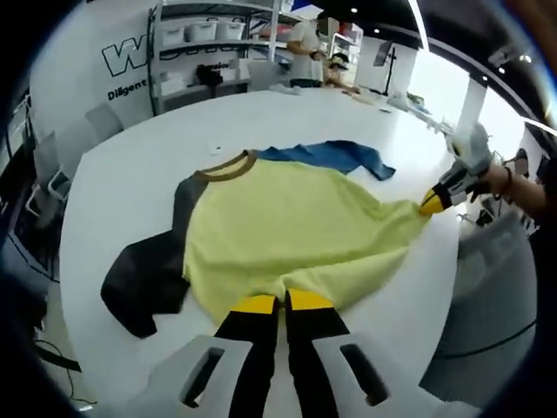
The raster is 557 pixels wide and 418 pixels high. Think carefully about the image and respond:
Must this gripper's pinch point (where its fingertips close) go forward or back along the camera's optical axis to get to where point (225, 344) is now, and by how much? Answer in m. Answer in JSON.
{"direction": "back", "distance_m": 0.070}

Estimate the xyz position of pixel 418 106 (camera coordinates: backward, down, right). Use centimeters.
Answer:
(-243.7, -198.1, 262.9)

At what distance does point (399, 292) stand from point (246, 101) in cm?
93.7

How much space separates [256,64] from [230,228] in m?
2.49

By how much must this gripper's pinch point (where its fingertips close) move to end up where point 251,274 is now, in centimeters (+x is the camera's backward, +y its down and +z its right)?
(-8.5, 2.8, -3.5)

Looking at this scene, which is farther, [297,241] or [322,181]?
[322,181]

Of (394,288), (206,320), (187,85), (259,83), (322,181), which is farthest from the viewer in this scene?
(259,83)

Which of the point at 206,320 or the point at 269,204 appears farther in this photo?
the point at 269,204

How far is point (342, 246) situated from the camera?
249 millimetres

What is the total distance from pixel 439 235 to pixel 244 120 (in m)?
0.65

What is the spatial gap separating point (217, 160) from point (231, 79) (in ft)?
7.18

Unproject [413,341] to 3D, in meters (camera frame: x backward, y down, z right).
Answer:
(-0.149, 0.176, 0.175)

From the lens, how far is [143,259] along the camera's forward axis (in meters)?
0.19

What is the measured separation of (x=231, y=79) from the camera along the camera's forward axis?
185.4 cm

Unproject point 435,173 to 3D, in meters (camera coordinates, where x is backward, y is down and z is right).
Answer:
(-0.477, -0.124, 0.540)

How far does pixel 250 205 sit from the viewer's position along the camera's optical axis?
0.950 feet

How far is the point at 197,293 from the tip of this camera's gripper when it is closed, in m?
0.12

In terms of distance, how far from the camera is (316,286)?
133 mm

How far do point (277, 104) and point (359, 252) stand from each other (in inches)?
29.88

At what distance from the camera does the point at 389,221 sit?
27.2cm

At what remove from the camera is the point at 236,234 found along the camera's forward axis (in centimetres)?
24.8

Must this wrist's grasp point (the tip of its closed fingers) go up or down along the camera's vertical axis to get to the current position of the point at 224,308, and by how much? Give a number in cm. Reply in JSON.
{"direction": "down", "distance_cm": 6.0}

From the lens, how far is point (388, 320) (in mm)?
176

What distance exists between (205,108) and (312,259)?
80.2 centimetres

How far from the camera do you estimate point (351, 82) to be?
149.20 inches

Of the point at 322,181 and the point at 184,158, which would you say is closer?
the point at 322,181

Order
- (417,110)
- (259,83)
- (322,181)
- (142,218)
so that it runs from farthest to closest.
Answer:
1. (417,110)
2. (259,83)
3. (322,181)
4. (142,218)
